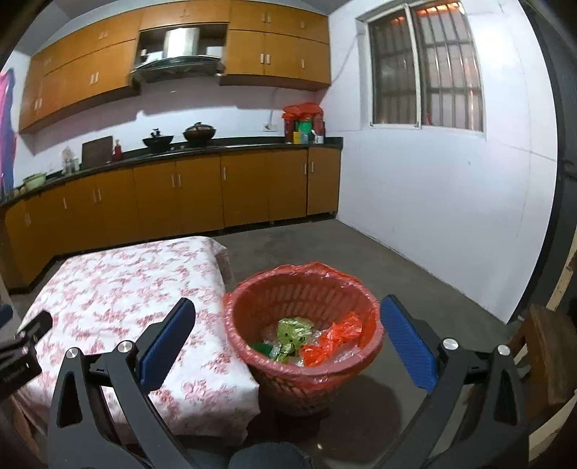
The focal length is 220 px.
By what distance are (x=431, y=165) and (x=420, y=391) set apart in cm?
130.5

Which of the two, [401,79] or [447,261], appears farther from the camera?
[401,79]

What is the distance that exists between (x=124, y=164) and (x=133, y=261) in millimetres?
1386

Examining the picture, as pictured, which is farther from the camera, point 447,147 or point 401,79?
point 401,79

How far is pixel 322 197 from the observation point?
218.6 cm

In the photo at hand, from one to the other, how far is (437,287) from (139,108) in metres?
3.014

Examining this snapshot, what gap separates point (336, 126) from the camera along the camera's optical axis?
6.753ft

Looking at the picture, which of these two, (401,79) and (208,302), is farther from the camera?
(401,79)

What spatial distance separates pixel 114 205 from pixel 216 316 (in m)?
1.748

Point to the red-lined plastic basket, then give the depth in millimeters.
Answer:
[361,289], 427 millimeters

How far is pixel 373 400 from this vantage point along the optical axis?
1.932 ft

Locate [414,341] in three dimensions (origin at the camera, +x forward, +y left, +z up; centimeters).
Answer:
(7.2, -5.1, -4.3)

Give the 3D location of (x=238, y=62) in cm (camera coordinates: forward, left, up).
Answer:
(155.3, 45.6, 157.5)

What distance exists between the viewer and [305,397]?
309 millimetres

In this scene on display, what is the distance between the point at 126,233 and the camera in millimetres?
1546

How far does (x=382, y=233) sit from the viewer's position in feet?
5.770

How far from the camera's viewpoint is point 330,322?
494 mm

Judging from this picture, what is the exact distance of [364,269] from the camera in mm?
1429
